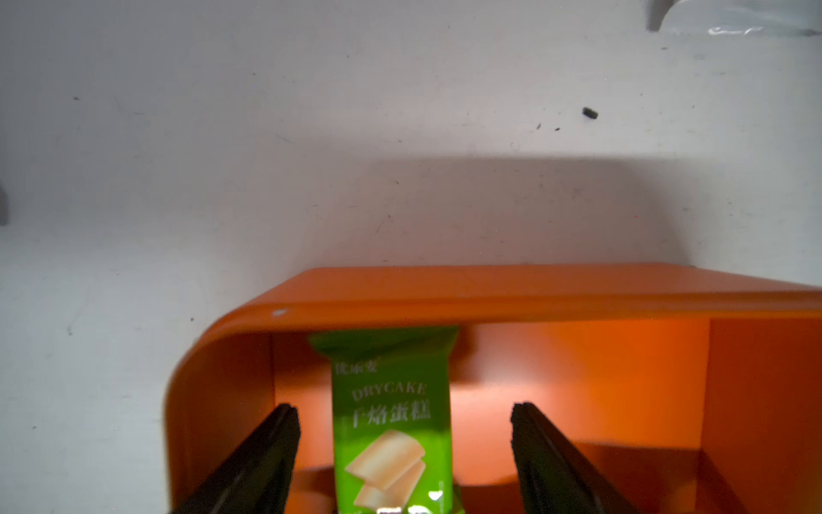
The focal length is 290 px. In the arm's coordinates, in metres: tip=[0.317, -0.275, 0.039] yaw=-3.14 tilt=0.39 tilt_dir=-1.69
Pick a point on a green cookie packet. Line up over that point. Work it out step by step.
Green cookie packet: at (389, 366)
Spot straight below the gripper: (406, 404)
Error right in the picture ≈ -0.006 m
Error up in the picture ≈ 0.013 m
Picture right, in the arm's axes = (cos(yaw), sin(yaw)) = (cos(-3.14), sin(-3.14)) = (-1.000, -0.002)
Picture up, in the arm's axes = (-sin(yaw), cos(yaw)) = (0.002, -1.000)
Move = error right × picture right + error up × picture up = -0.006 × (-1.000, -0.002) + 0.013 × (0.002, -1.000) = (0.006, -0.013) m
New position = tip + move = (0.317, -0.275) + (0.006, -0.013) = (0.323, -0.288) m
Length of the move = √(0.006² + (-0.013)²) = 0.014 m
Lined up before moving (within 0.02 m)? 0.014 < 0.02, so yes
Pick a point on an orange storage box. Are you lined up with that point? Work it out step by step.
Orange storage box: at (666, 361)
Spot straight below the gripper: (406, 404)
Error right in the picture ≈ 0.112 m
Error up in the picture ≈ 0.004 m
Picture right, in the arm's axes = (cos(yaw), sin(yaw)) = (cos(-3.14), sin(-3.14)) = (-1.000, -0.002)
Picture up, in the arm's axes = (-sin(yaw), cos(yaw)) = (0.002, -1.000)
Move = error right × picture right + error up × picture up = 0.112 × (-1.000, -0.002) + 0.004 × (0.002, -1.000) = (-0.112, -0.004) m
New position = tip + move = (0.317, -0.275) + (-0.112, -0.004) = (0.205, -0.279) m
Length of the move = √((-0.112)² + (-0.004)²) = 0.112 m
Lined up (within 0.02 m)? 0.112 ≥ 0.02, so no
